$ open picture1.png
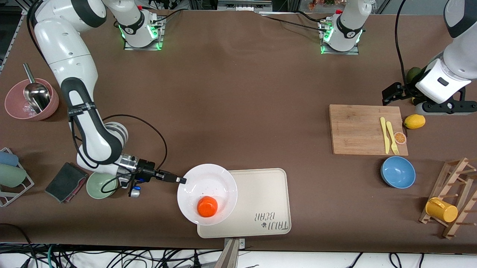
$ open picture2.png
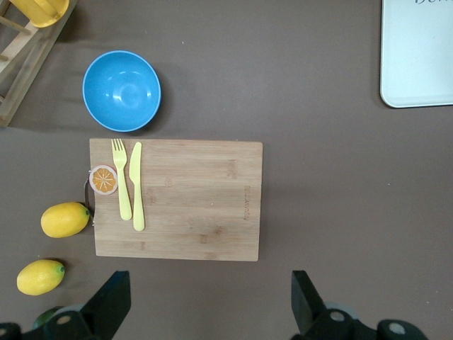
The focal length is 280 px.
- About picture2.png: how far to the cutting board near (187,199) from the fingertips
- 37 cm
